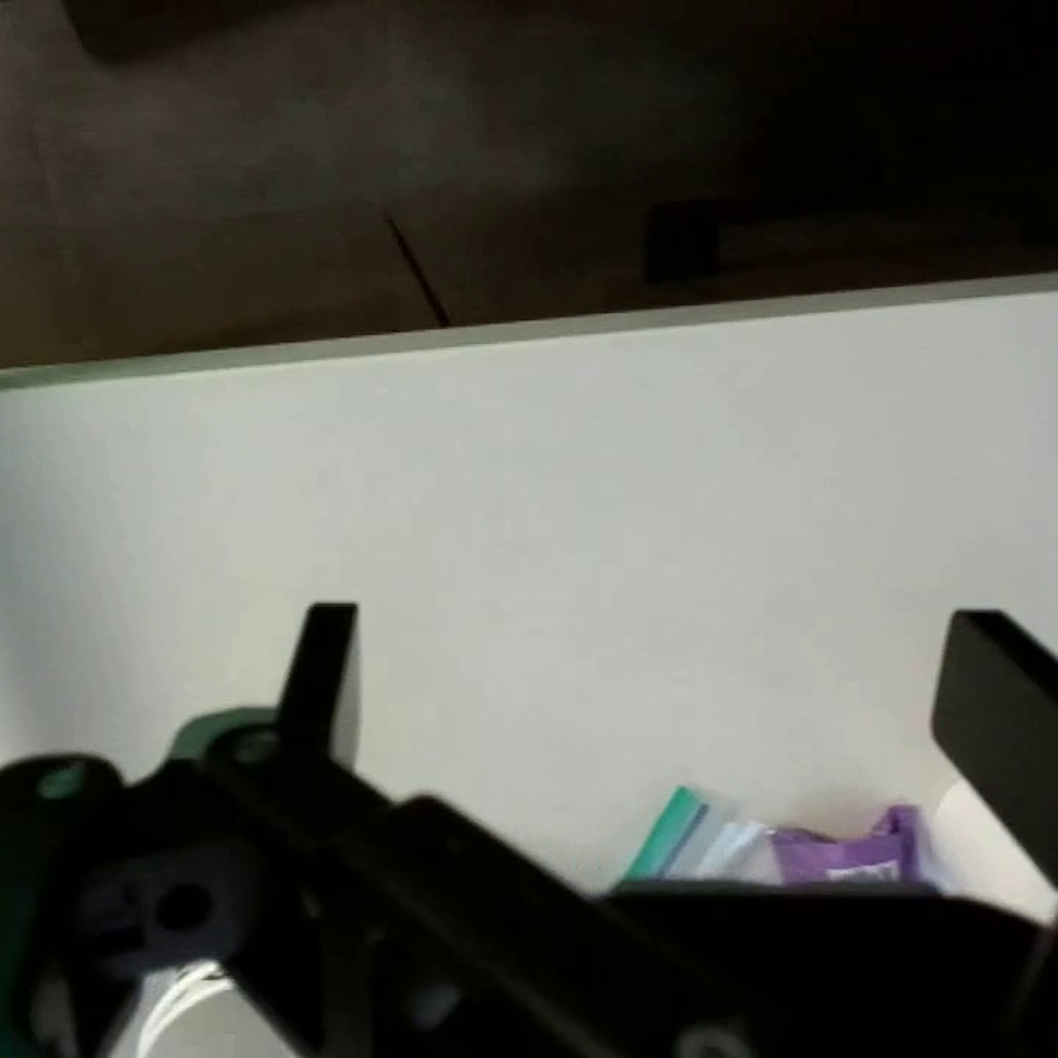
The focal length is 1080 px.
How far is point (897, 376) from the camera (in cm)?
39.7
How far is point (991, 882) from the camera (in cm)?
43.5
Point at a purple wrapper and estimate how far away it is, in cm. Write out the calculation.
Location: (876, 857)
Edges: (772, 846), (917, 843)
Size in pixels = sqrt((917 - 772)**2 + (846 - 843)**2) = 145 px
Physical size ~ 6.4 cm
Distance from the camera = focal length * physical size / size in pixels = 1080 * 6.4 / 145 = 47.7 cm
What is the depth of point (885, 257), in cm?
123.2
